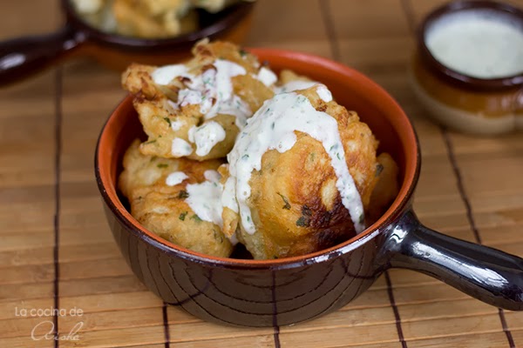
1. distance from camera to the fried cauliflower fritter at (306, 190)?
(a) 88.8 cm
(b) 188.5 cm
(c) 41.8 cm
(d) 19.7 cm
(c)
2. What is the true length of the fried cauliflower fritter at (306, 190), not its size in pixels?
(a) 10.5 cm
(b) 6.3 cm
(b)
